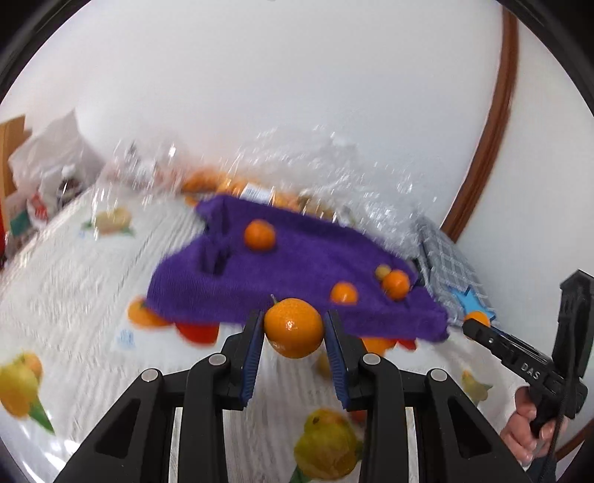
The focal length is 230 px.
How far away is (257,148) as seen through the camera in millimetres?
421

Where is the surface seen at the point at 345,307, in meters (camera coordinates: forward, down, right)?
(0.215, 0.048, 0.050)

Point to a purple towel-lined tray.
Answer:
(260, 289)

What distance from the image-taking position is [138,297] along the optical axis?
172mm

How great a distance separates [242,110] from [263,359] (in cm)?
47.4

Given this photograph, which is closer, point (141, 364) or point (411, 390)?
point (411, 390)

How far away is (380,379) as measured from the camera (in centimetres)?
6.8

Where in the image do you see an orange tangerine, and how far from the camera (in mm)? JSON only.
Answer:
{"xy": [293, 326], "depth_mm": 110}

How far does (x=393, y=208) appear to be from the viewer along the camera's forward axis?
43.2cm

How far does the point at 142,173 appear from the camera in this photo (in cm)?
27.3

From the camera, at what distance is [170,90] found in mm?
345

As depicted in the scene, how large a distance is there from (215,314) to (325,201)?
335mm

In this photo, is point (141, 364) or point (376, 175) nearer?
point (141, 364)

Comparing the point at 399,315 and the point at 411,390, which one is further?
the point at 399,315

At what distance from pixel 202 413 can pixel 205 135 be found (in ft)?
1.696

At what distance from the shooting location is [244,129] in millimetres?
437

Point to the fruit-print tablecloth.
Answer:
[74, 297]

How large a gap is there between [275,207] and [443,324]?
315 mm

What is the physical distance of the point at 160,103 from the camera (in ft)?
1.166

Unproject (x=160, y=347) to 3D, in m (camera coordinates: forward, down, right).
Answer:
(0.146, 0.070, -0.104)
